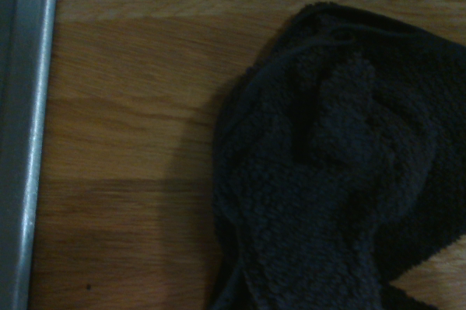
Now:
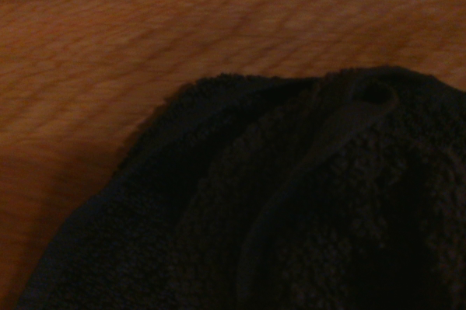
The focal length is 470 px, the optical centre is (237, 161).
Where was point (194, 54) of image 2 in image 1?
out of view
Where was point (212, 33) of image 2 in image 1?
out of view
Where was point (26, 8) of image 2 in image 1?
out of view
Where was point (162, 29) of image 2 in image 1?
out of view
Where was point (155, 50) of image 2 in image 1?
out of view
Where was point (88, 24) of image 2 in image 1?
out of view
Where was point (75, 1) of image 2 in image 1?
out of view
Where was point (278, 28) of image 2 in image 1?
out of view
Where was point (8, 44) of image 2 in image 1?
out of view
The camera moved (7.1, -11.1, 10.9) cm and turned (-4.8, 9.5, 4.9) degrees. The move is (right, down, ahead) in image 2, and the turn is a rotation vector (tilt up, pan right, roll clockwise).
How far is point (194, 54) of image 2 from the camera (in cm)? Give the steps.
In image 1: out of view, so can't triangulate
Estimated depth ≈ 17.9 cm
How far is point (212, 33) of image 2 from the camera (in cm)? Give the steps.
In image 1: out of view, so can't triangulate
Estimated depth ≈ 18.0 cm
